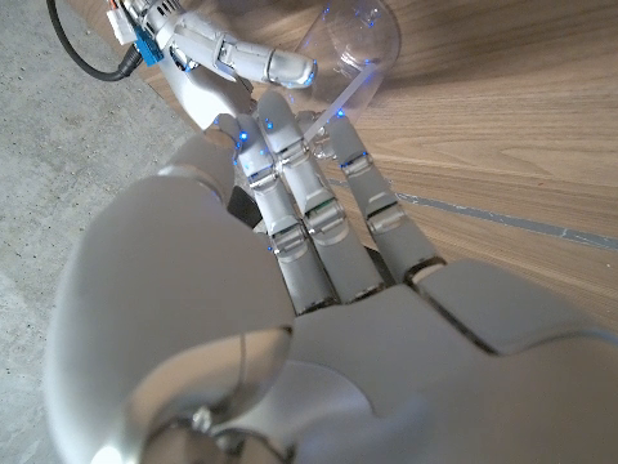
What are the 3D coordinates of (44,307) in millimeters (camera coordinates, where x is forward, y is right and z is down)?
(639, -658, 172)

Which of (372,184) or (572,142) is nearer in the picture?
(372,184)

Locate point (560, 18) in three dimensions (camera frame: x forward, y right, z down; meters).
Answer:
(0.172, 0.132, -0.104)

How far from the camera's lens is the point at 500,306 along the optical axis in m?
0.07

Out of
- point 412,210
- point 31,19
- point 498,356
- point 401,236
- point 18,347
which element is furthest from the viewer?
point 18,347

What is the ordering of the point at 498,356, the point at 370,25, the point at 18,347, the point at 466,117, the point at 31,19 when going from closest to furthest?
1. the point at 498,356
2. the point at 370,25
3. the point at 466,117
4. the point at 31,19
5. the point at 18,347

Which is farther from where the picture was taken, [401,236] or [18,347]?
[18,347]

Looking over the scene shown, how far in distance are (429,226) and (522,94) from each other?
0.25m

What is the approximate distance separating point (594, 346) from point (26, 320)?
94.5 cm

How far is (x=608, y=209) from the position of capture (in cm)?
25.3

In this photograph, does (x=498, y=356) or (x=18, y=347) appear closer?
(x=498, y=356)

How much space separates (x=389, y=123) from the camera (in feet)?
1.03

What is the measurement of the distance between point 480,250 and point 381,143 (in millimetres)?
204

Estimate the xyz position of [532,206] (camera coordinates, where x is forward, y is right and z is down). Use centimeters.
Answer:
(29.7, 20.8, -2.1)

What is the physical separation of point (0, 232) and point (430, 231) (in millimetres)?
863

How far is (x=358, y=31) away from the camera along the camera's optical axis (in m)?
0.22

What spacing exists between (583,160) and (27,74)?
2.841ft

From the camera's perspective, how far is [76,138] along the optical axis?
608mm

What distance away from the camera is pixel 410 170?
0.36 metres

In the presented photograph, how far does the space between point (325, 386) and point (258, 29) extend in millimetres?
345

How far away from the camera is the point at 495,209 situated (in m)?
0.33

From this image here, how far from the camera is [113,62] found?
24.89 inches

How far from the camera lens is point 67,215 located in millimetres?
629
